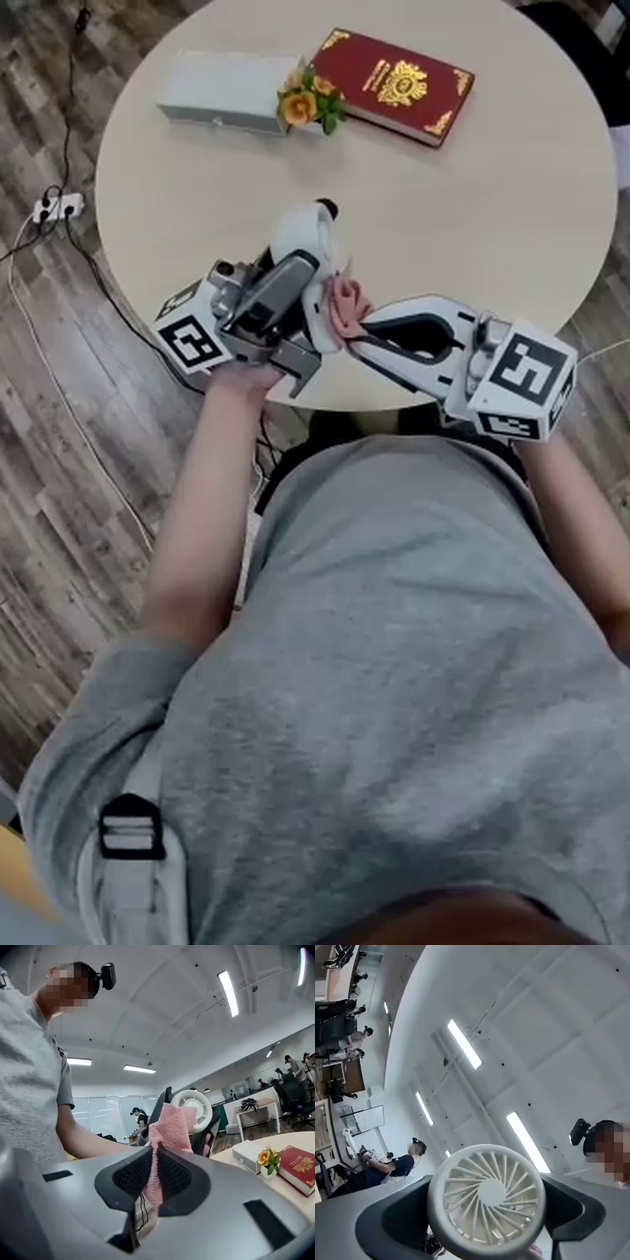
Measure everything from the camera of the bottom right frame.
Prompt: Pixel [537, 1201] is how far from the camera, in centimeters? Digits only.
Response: 6.2

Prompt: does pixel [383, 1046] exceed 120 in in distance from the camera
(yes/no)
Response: Yes

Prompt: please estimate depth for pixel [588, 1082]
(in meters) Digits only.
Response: 1.814

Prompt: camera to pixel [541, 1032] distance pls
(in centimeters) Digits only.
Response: 222.0

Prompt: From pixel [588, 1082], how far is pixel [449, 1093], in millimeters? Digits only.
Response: 3616

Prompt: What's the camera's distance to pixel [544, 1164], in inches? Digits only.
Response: 67.9

